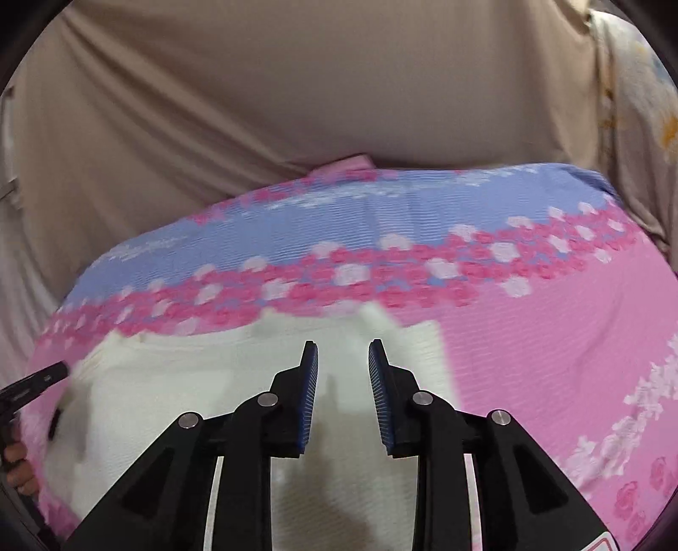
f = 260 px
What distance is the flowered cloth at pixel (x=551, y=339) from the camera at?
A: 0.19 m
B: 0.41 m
A: 0.19 m
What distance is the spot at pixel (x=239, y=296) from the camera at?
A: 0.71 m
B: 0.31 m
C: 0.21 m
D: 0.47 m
B: 0.31 m
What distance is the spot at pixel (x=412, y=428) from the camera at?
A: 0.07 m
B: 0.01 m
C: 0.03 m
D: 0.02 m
A: 0.07 m
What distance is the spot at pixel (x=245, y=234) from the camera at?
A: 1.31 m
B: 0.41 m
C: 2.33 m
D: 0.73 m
B: 0.41 m
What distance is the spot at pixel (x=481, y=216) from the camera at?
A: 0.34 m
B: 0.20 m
A: 0.34 m
